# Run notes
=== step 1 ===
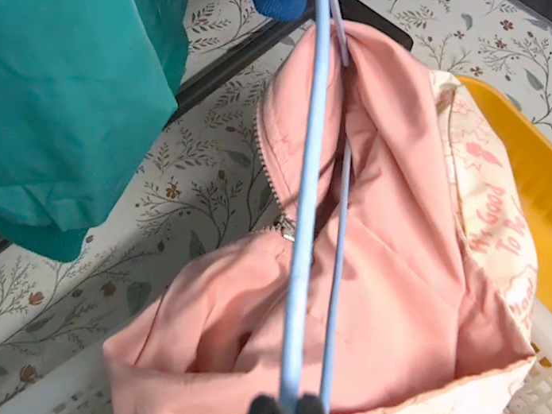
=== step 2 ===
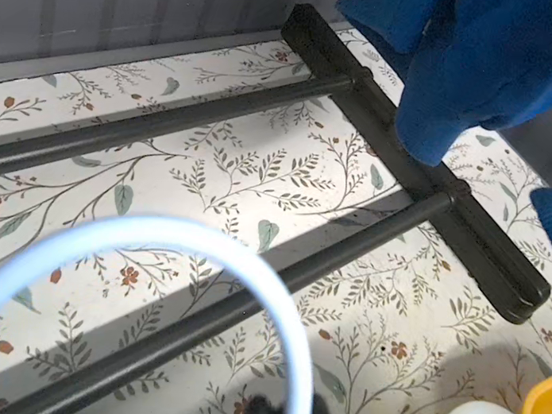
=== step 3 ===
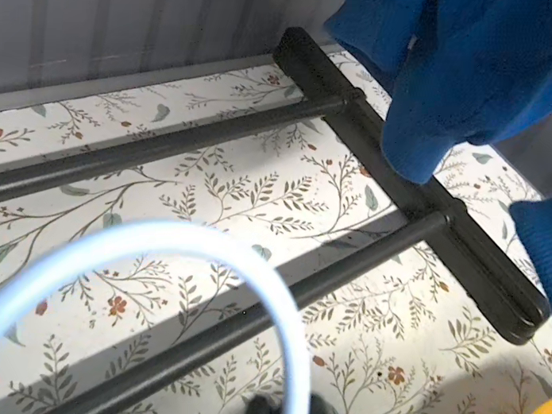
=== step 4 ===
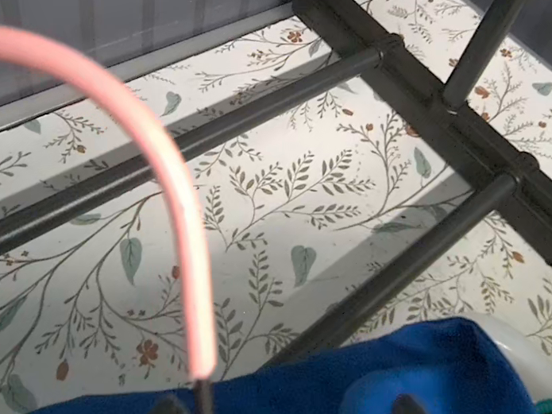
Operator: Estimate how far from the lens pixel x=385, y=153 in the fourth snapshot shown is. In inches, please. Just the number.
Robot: 18.2
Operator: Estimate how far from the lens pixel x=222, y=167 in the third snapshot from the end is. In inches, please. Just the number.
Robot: 18.7
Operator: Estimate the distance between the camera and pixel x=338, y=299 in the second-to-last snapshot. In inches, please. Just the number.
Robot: 18.0
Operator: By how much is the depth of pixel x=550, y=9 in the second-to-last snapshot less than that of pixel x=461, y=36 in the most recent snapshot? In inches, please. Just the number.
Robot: 12.9
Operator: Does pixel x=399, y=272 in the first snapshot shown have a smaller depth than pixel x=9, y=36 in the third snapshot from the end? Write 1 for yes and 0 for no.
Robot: 1
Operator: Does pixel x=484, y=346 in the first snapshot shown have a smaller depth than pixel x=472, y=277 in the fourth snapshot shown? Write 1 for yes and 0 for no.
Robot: 1
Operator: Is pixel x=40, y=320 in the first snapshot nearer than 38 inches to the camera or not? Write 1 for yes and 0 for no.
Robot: 1
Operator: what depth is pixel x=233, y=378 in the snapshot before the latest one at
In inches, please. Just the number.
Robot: 15.2
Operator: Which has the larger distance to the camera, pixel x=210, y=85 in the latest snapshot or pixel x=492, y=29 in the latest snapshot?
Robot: pixel x=210, y=85 in the latest snapshot
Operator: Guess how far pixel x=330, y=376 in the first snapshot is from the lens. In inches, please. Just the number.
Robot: 10.6
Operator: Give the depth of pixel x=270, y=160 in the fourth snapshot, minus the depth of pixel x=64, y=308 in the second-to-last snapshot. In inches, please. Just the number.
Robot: 2.5
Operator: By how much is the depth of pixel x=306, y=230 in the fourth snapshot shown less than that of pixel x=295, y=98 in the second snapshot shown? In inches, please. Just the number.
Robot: 4.7
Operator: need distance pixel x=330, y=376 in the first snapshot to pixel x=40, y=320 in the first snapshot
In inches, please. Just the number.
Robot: 10.6
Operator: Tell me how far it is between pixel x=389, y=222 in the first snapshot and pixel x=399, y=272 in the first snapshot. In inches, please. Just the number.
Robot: 1.0
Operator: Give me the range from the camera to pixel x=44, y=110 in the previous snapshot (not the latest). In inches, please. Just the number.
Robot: 18.1
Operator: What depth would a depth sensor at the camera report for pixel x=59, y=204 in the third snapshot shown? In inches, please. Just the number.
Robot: 16.3
